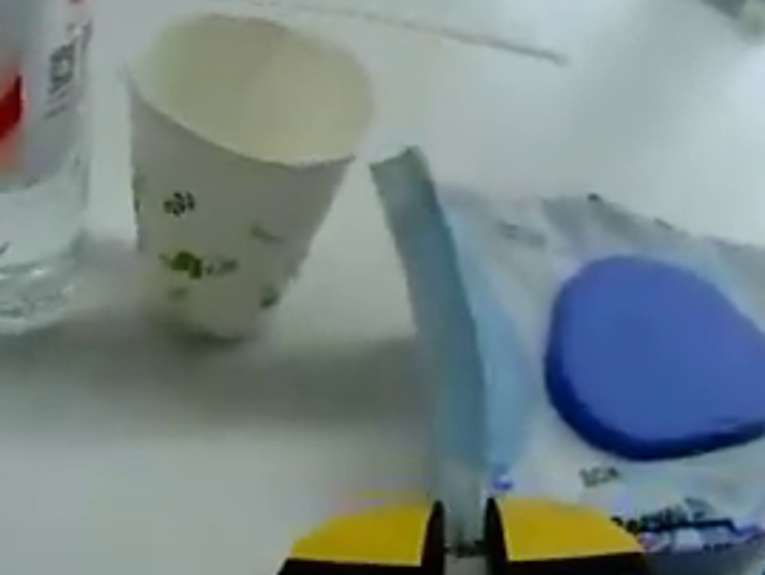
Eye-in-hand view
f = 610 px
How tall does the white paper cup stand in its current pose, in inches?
3.2
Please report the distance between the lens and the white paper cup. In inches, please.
6.8
